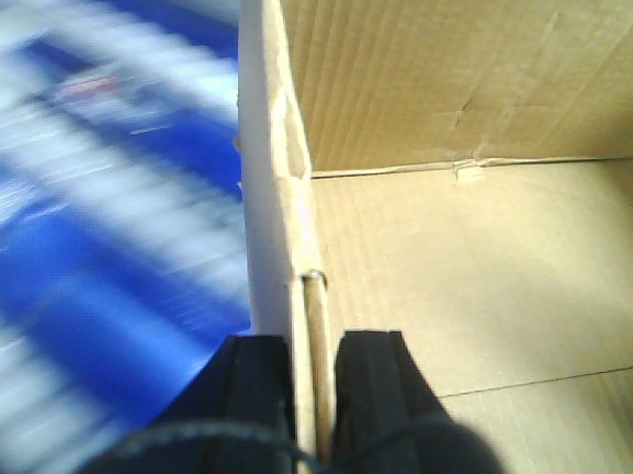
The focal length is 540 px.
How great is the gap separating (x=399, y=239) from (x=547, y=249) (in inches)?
3.77

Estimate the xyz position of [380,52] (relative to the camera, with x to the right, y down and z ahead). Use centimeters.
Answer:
(3.1, -9.1, 26.6)

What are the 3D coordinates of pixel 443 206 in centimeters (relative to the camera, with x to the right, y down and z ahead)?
(8.0, -1.9, 34.4)

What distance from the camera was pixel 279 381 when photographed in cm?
9.5

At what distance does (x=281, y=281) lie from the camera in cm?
10.8

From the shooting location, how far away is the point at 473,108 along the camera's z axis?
12.48 inches

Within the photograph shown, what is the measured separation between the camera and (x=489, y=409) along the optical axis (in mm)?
292

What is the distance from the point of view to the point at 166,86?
530 millimetres

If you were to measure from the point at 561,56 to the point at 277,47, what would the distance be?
8.65 inches

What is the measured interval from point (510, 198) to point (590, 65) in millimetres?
94

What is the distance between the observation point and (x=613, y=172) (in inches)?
15.20

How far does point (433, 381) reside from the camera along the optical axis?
29.2 centimetres

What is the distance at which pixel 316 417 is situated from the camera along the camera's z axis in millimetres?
90

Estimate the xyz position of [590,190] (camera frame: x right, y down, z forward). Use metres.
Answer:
(0.186, -0.032, 0.374)

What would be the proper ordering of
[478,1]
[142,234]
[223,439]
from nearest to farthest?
[223,439] < [478,1] < [142,234]

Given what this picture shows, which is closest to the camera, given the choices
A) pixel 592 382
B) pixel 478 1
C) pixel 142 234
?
pixel 478 1

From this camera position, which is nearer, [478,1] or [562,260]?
[478,1]

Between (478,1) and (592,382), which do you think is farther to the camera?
(592,382)

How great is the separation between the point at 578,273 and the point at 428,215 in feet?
0.32

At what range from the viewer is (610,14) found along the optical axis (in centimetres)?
26.9

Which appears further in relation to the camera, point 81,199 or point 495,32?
point 81,199

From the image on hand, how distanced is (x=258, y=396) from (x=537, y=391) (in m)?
0.25

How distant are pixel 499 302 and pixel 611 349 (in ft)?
0.22
